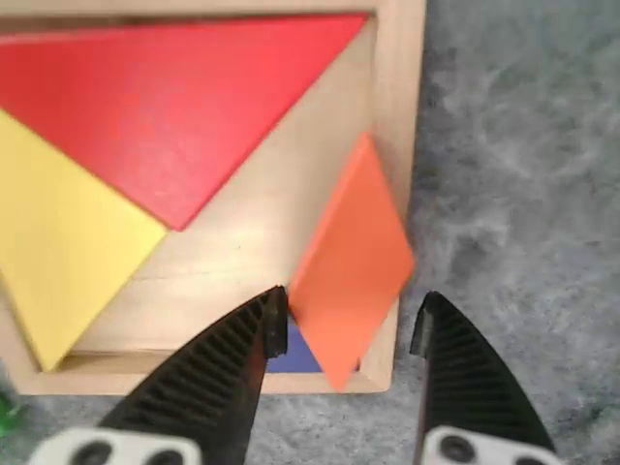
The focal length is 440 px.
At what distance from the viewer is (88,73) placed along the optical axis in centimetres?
10.1

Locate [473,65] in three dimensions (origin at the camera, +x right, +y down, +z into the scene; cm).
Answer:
(4.0, -3.9, 10.6)

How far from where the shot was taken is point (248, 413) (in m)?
0.10

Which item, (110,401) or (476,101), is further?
(110,401)

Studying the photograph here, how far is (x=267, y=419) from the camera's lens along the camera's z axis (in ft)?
0.55

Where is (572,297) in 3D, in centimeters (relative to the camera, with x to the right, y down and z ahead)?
(8.1, 2.1, 13.5)

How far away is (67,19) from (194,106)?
3.4 cm

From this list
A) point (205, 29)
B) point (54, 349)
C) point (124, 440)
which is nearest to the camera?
point (124, 440)

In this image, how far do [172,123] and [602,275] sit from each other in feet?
0.42

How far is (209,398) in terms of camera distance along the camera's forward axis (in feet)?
0.29

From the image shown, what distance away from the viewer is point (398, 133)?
0.11 metres

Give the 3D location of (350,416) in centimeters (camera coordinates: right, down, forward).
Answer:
(1.6, 6.9, 16.4)

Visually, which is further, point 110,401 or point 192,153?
point 110,401

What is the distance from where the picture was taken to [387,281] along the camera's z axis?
0.12 metres

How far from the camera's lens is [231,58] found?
9.9cm

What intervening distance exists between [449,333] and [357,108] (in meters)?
0.06

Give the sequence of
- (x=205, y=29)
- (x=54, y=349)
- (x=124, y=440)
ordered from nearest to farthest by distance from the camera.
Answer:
(x=124, y=440)
(x=205, y=29)
(x=54, y=349)

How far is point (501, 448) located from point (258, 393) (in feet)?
0.19

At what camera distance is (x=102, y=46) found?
0.10m

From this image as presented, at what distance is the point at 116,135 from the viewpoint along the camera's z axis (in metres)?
0.11

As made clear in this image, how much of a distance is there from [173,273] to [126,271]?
0.60 inches

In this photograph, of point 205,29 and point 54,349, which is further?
point 54,349

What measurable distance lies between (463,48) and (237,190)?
0.07 metres
